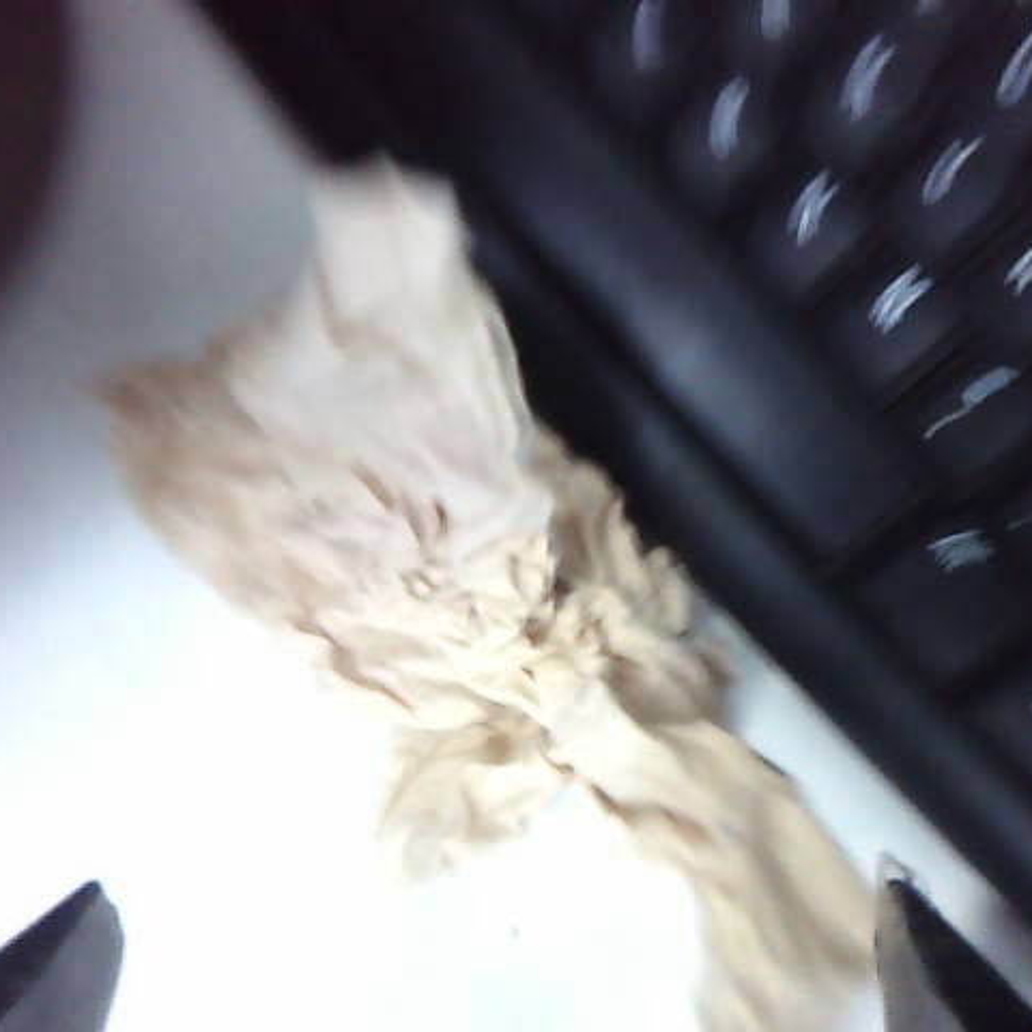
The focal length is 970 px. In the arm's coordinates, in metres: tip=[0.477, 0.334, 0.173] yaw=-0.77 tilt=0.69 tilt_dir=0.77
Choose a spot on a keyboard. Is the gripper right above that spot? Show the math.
Keyboard: pixel (882, 280)
Going straight down, the gripper lands at: (526, 793)
Offset right in the image ≈ 0.054 m
Offset up in the image ≈ 0.082 m
Image right, in the arm's axes = (cos(yaw), sin(yaw)) = (cos(-0.77), sin(-0.77)) = (0.718, -0.696)
Image up, in the arm's axes = (-sin(yaw), cos(yaw)) = (0.696, 0.718)
Move = offset right × image right + offset up × image up = 0.054 × (0.718, -0.696) + 0.082 × (0.696, 0.718) = (0.096, 0.021) m
Goal = tip + move = (0.477, 0.334) + (0.096, 0.021) = (0.573, 0.355) m
Length of the move = √(0.096² + 0.021²) = 0.098 m
Lined up (within 0.02 m)? 0.098 ≥ 0.02, so no
